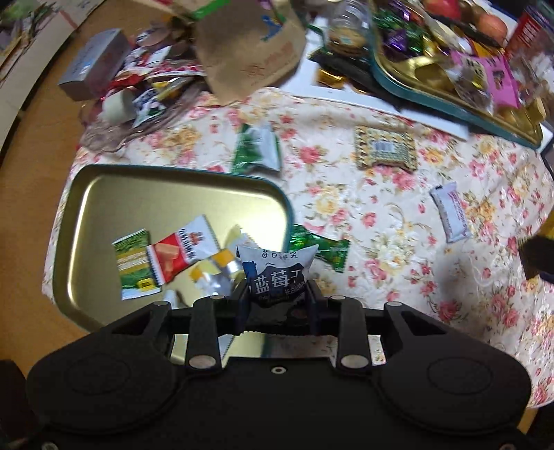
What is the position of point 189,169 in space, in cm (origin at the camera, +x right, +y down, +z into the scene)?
(-9.5, -5.9, 25.6)

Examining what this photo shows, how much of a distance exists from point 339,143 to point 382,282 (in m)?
0.151

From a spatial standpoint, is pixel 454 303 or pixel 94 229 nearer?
pixel 454 303

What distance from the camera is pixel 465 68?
190mm

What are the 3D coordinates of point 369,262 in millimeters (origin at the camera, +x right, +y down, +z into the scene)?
(86, 35, 236)

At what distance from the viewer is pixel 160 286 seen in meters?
0.246

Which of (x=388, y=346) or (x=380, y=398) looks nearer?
(x=380, y=398)

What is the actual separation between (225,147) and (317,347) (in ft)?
0.756

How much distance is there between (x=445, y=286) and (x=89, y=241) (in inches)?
16.69

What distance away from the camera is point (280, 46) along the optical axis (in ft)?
0.825

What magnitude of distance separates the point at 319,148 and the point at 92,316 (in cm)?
34.5

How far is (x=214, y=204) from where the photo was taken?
26.3 centimetres

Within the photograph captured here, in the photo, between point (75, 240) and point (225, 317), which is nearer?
point (225, 317)

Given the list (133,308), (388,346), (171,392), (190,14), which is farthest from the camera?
(133,308)

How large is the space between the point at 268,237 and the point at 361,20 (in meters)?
0.314

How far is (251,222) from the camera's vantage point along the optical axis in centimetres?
25.5

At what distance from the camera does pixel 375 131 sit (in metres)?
0.246

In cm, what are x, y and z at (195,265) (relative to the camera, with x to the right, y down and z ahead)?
(-8.6, 4.0, 25.1)

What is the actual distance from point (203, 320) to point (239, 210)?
7.27 inches

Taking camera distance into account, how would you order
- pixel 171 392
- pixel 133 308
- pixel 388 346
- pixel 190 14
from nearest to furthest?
pixel 171 392
pixel 388 346
pixel 190 14
pixel 133 308

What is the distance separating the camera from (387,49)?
0.213 metres

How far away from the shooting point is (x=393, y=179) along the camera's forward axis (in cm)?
25.1

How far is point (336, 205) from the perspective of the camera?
0.251 meters
